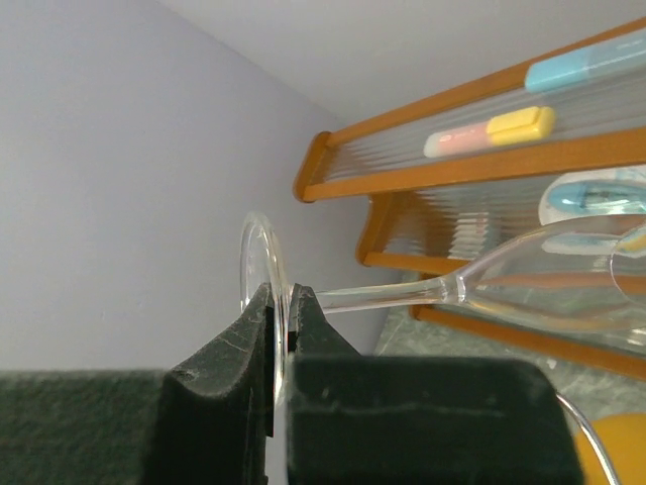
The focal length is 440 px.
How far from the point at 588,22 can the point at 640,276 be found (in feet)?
1.165

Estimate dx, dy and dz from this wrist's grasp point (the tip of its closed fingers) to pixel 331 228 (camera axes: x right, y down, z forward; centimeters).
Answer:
(2.5, -4.2, 63.3)

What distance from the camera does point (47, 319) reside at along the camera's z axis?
1.904 ft

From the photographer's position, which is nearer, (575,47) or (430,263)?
(575,47)

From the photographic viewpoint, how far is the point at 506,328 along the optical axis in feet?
1.932

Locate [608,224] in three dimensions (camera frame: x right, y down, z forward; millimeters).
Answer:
(119, -7, 186)

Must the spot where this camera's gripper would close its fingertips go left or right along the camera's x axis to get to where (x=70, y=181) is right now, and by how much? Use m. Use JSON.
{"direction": "left", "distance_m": 0.337}

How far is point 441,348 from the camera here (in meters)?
0.684

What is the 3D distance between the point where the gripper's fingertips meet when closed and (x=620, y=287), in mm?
131

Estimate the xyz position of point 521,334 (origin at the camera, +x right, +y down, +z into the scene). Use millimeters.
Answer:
(253, 118, 568)

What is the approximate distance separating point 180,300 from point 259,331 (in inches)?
23.86

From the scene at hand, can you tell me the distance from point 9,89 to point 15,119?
0.039 m

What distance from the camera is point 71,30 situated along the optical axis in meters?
0.580

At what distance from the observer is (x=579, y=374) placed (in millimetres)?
507

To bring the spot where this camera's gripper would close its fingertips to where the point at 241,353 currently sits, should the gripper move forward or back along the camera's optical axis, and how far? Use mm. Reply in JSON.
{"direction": "back", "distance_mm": 64}

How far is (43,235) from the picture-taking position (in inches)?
22.59

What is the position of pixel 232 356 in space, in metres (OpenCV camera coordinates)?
(-0.017, 0.022, 0.084)

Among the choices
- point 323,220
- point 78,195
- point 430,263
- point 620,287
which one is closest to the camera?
point 620,287

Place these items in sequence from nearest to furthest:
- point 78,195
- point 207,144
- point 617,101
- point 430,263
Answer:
point 617,101
point 430,263
point 78,195
point 207,144

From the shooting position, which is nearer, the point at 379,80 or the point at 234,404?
the point at 234,404

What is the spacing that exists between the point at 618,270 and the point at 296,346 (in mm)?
147

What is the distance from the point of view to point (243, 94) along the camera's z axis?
2.297ft

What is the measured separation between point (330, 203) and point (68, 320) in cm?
45.0

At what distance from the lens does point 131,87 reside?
61.9 centimetres

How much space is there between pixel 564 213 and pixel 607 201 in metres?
0.039

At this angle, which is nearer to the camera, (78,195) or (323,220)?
(78,195)

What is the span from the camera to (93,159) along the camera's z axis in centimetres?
59.9
